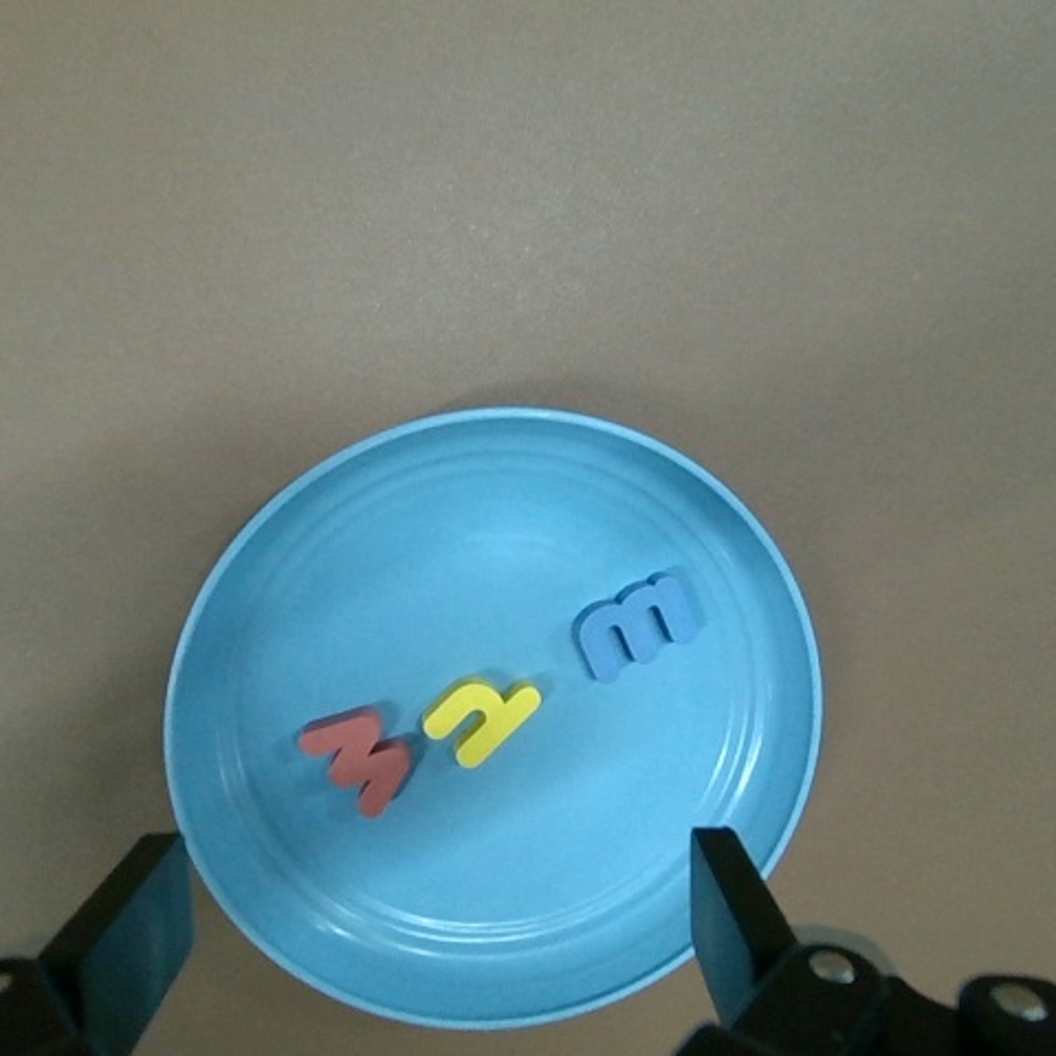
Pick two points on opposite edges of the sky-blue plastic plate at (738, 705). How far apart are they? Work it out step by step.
Physical span ≈ 19.5 cm
Opposite edges: (260, 948), (722, 486)
Span in the image = √((722 - 260)² + (948 - 486)²) = 653 px
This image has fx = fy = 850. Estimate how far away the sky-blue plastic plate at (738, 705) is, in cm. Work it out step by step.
Distance from the camera = focal length · physical span / span in the image = 850 · 19.5 / 653 = 25.4 cm
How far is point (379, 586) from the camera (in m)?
0.262
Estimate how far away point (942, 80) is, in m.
0.255
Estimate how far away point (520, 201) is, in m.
0.249
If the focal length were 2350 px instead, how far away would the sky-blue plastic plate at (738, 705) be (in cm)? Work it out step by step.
Distance from the camera = focal length · physical span / span in the image = 2350 · 19.5 / 653 = 70.2 cm
